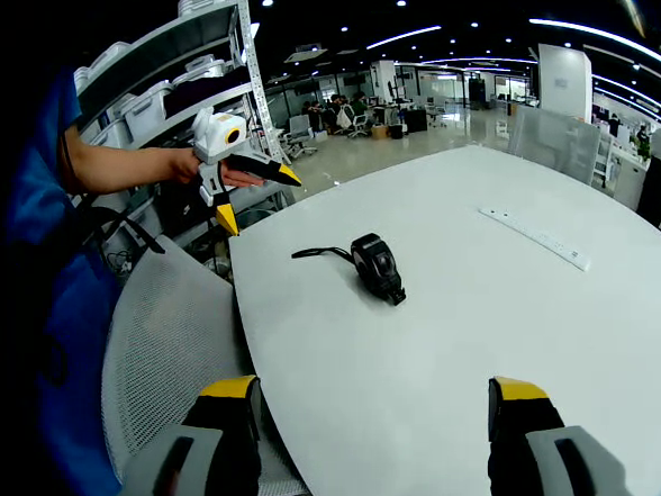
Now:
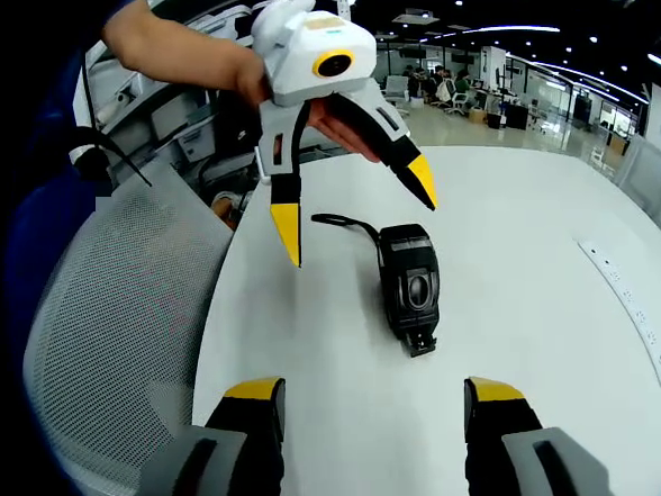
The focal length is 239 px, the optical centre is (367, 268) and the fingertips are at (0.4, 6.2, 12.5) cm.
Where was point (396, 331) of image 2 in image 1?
[379, 295]
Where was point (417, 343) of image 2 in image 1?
[395, 296]
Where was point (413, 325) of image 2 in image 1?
[388, 286]
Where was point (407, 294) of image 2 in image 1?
[380, 267]
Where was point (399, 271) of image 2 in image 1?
[371, 256]
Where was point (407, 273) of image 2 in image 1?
[376, 256]
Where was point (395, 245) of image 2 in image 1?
[364, 246]
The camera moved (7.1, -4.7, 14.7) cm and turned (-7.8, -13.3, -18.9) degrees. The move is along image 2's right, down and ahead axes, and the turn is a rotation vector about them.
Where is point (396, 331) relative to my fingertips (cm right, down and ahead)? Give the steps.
Same point in image 1: (379, 295)
Lens distortion: small
Without the rotation = (379, 295) rotated by (7.8, 13.3, 18.9) degrees = (431, 275)
Parallax in y = 275 − 331 = -56 px
Pixels from centre = 275 − 268 = 7 px
Depth = (focal length × move down − pixels from centre × move ahead) / parallax = (239 × (-4.7) − 7 × 14.7) / (-56) = (-1123.3 − 102.9) / (-56) = -1226.2 / (-56) = 21.9 cm
Right of the camera = (x − centre x) × depth / focal length = (396 − 367) × 21.9 / 239 = 2.7 cm
Down from the camera = (y − centre y) × depth / focal length = (331 − 268) × 21.9 / 239 = 5.8 cm
From the fingertips = (right, down, depth) − fingertips = (2.7, 5.8, 21.9) − (0.4, 6.2, 12.5) = (2.3, -0.4, 9.4) cm
Would closing now pinch that exact spot? no
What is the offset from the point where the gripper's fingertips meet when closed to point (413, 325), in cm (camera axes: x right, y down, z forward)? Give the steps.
Same point in image 1: (388, 286)
Lens distortion: small
Without the rotation = (388, 286) rotated by (7.8, 13.3, 18.9) degrees = (443, 269)
Parallax in y = 269 − 325 = -56 px
Pixels from centre = 269 − 268 = 1 px
Depth = (focal length × move down − pixels from centre × move ahead) / parallax = (239 × (-4.7) − 1 × 14.7) / (-56) = (-1123.3 − 14.7) / (-56) = -1138 / (-56) = 20.3 cm
Right of the camera = (x − centre x) × depth / focal length = (413 − 367) × 20.3 / 239 = 3.9 cm
Down from the camera = (y − centre y) × depth / focal length = (325 − 268) × 20.3 / 239 = 4.8 cm
From the fingertips = (right, down, depth) − fingertips = (3.9, 4.8, 20.3) − (0.4, 6.2, 12.5) = (3.5, -1.4, 7.8) cm
Would closing now pinch that exact spot? no
